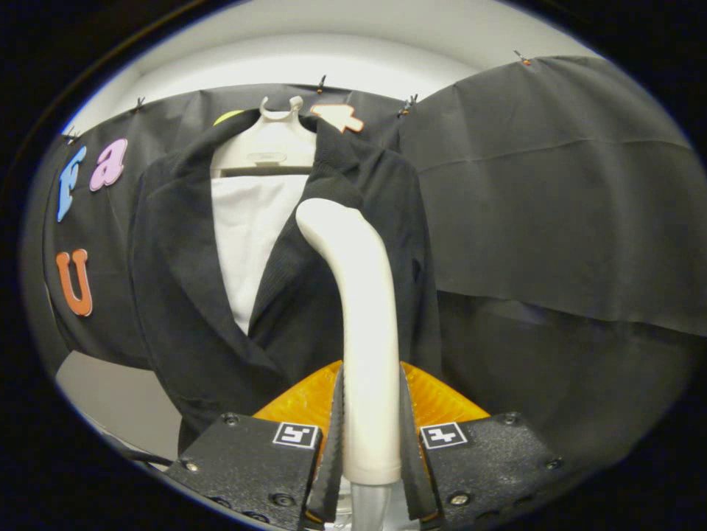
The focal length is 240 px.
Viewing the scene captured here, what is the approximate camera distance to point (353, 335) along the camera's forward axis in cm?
11.7

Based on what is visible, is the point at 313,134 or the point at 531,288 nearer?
the point at 313,134

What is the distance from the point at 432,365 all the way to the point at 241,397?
0.267 meters

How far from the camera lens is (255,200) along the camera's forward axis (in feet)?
0.766

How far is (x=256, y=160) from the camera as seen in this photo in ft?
0.789

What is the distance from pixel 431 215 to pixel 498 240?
9.57 inches

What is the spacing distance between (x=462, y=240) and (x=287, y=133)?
0.484m

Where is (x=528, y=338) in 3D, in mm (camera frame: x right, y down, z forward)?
(374, 181, 386)

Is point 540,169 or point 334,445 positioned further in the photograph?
point 540,169

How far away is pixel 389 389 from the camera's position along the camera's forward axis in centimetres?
9.9

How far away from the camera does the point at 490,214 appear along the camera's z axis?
0.472 m

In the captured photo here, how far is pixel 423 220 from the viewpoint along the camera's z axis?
30.2 centimetres

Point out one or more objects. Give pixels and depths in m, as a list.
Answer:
- garment steamer (359, 295): 0.125 m
- dark jacket (193, 295): 0.185 m

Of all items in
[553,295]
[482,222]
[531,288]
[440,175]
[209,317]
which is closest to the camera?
[209,317]

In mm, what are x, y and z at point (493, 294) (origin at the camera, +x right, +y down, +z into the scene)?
(316, 76, 470)

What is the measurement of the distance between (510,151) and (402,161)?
34.1cm

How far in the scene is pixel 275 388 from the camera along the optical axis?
9.14 inches

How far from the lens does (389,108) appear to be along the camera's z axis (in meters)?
0.795
